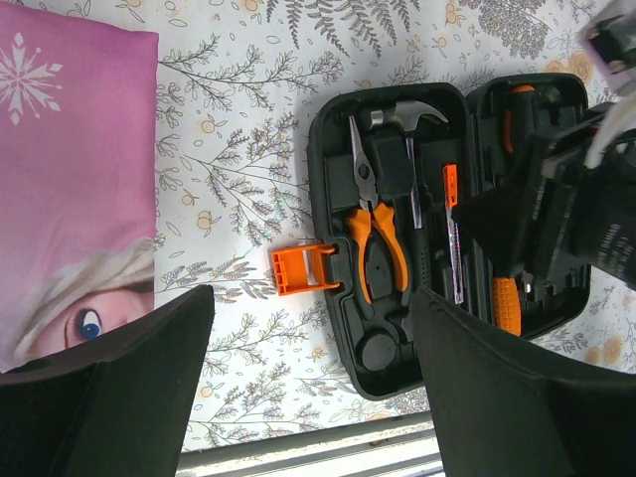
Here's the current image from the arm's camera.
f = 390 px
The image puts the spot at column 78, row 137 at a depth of 21.4 centimetres.
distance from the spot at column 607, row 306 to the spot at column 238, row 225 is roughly 48.1 centimetres
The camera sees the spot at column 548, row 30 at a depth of 38.8 centimetres.
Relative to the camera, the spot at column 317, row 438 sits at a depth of 34.9 centimetres.
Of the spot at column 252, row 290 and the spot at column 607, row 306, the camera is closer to the spot at column 252, row 290.
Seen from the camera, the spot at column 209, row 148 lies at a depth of 28.0 centimetres.
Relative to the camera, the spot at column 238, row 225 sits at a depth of 29.5 centimetres.
